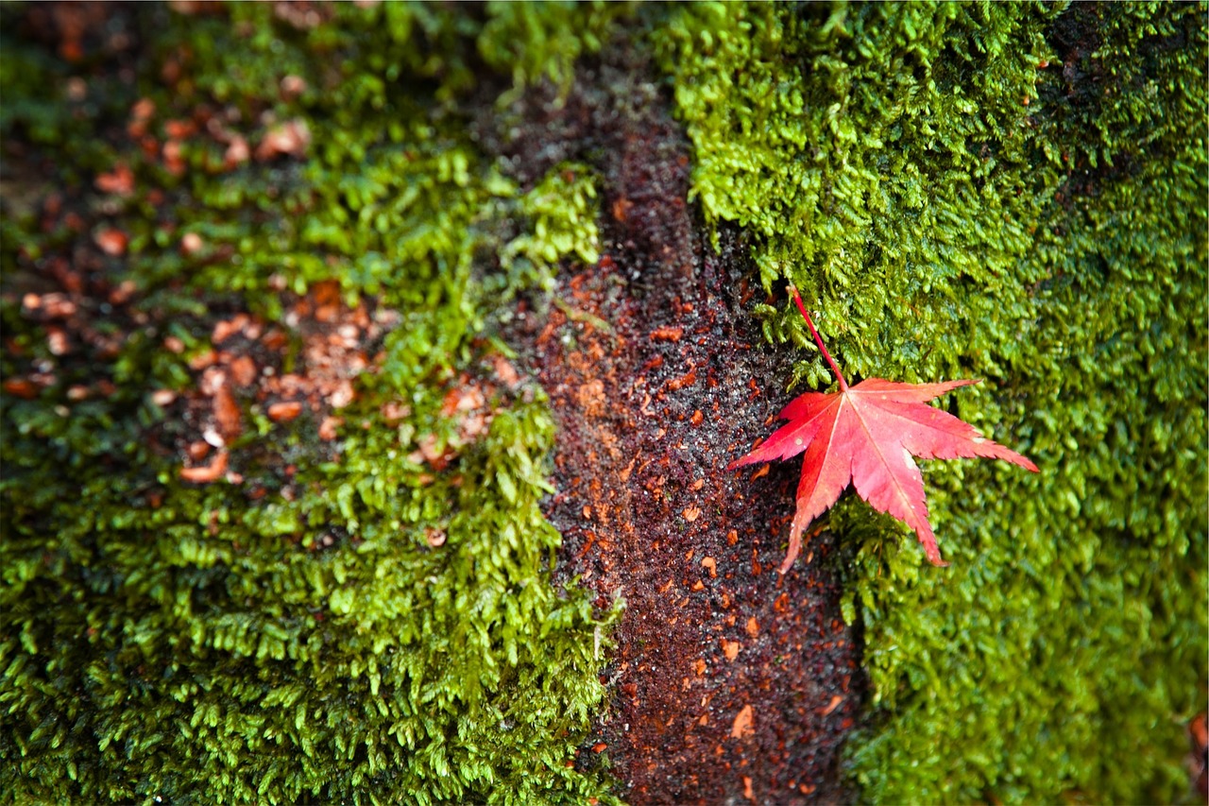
Query: Estimate how far from the lens the maple leaf stem is. (in inches)
Result: 5.9in
Query: Report the longest visible dimension of the maple leaf stem. (in inches)
Result: 0.9in
